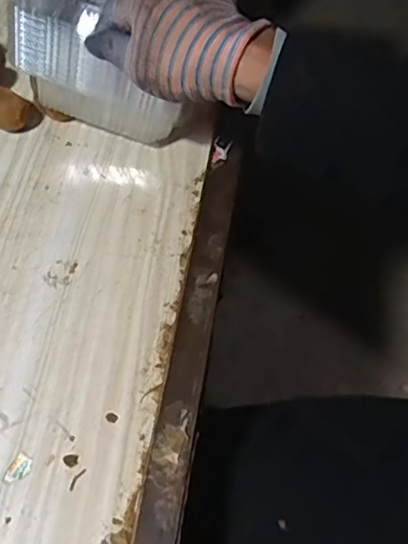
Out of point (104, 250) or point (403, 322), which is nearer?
point (104, 250)

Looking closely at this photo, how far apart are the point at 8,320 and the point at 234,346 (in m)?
0.828

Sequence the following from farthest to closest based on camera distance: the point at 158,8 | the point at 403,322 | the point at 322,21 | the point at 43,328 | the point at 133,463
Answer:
the point at 322,21, the point at 403,322, the point at 43,328, the point at 133,463, the point at 158,8

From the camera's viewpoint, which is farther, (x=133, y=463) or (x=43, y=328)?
(x=43, y=328)

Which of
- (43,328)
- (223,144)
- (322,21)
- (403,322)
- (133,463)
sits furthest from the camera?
(322,21)

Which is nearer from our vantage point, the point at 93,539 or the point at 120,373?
the point at 93,539

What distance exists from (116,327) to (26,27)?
0.259 m

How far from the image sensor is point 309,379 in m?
1.236

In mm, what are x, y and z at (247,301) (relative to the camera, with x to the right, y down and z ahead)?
(95, 67, 1297)

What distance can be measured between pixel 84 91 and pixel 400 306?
3.249 ft

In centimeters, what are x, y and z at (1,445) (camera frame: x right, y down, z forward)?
(-15.6, 13.4, 41.9)

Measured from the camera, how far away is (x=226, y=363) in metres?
1.229

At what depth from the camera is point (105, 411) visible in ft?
1.431

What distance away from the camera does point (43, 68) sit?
0.470m

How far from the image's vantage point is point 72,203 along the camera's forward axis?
52.2 cm

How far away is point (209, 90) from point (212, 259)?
14.1 centimetres

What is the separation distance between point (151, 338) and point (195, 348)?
0.170 feet

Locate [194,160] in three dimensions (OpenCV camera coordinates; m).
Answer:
(-0.011, -0.108, 0.550)

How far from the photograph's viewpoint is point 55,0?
1.727 feet

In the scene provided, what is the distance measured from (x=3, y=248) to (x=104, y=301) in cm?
11.0

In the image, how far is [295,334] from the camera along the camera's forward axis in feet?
4.209

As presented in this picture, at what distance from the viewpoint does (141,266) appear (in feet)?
1.633

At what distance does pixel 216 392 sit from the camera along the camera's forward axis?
118.5 centimetres
